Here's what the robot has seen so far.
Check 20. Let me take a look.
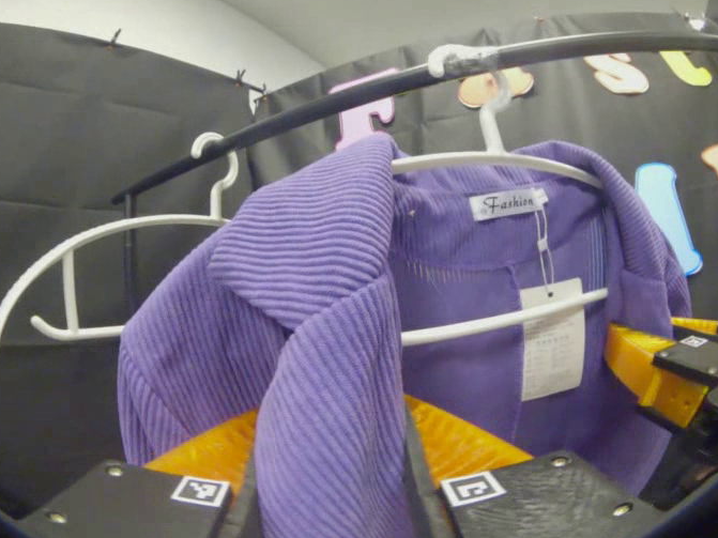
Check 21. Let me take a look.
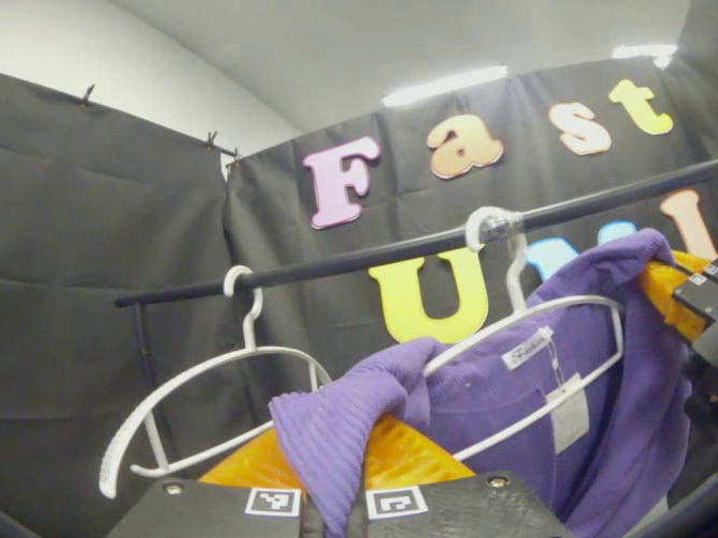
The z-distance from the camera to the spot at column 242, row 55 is 185.6 centimeters.
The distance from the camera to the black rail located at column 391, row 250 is 27.7 centimeters.
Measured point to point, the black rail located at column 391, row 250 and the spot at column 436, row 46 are 248.9 centimeters apart.
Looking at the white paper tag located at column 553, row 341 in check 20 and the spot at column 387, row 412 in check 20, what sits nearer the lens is the spot at column 387, row 412 in check 20.
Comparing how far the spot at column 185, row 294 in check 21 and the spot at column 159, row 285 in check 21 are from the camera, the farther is the spot at column 159, row 285 in check 21.
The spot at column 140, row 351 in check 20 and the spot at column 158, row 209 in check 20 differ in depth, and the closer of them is the spot at column 140, row 351 in check 20.
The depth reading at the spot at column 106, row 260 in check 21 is 74.3 centimeters.
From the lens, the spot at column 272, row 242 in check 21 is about 112.6 centimeters away.
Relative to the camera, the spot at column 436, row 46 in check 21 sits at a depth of 193.0 centimeters.
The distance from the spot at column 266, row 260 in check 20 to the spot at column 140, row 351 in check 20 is 7.0 centimeters.
